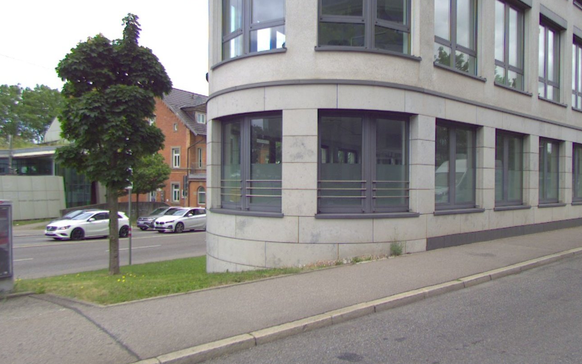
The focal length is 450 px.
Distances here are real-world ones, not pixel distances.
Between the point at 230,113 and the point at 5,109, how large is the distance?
62.1 m

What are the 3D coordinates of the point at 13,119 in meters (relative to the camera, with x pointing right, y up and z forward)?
(-33.95, 7.36, 55.95)

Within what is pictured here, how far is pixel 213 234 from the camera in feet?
33.0

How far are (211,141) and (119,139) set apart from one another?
2.75 metres

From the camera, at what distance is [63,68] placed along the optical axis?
1138 centimetres

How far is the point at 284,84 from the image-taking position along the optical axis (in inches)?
342

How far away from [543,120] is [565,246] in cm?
461

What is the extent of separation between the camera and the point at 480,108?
1060 centimetres

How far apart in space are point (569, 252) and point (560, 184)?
19.7ft

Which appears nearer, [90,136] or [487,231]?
[487,231]

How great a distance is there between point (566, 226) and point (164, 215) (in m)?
22.1

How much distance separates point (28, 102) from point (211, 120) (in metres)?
59.3

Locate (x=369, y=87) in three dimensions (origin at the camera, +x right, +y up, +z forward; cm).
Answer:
(153, 175, 854)

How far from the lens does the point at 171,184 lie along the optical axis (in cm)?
4390

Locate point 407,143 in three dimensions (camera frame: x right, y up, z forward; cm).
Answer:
(245, 77, 925)

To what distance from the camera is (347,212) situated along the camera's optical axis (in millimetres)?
8602

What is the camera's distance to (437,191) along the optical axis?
9831 mm

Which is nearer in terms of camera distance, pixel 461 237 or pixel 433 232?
pixel 433 232

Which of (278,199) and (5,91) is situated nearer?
(278,199)

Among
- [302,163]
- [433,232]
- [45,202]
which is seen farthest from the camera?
[45,202]

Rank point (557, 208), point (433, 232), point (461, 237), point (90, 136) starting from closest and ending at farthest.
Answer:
point (433, 232)
point (461, 237)
point (90, 136)
point (557, 208)

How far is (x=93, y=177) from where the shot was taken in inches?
493

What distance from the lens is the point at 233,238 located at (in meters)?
9.37
